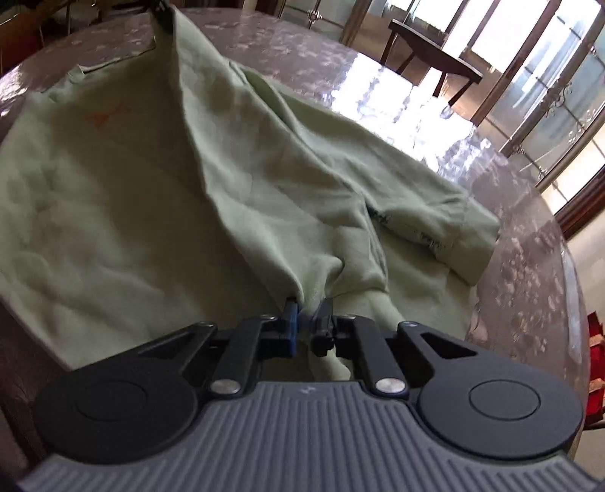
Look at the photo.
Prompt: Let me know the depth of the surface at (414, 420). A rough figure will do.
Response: 2 inches

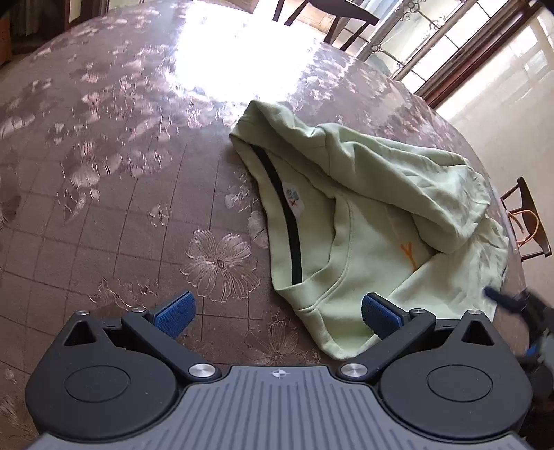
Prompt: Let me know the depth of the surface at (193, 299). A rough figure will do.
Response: 5 inches

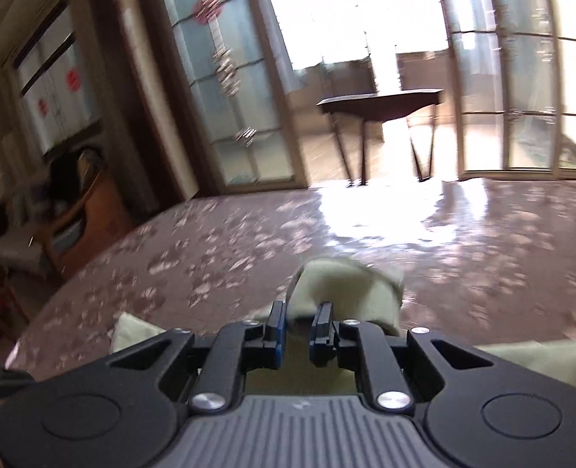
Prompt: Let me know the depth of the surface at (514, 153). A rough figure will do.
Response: 72 inches

